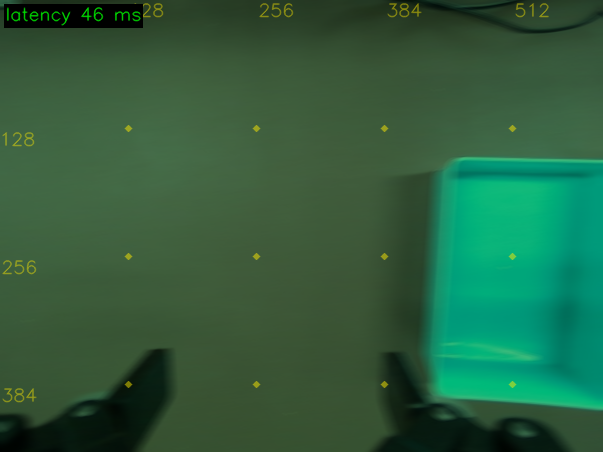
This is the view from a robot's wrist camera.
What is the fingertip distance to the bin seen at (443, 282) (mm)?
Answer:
365
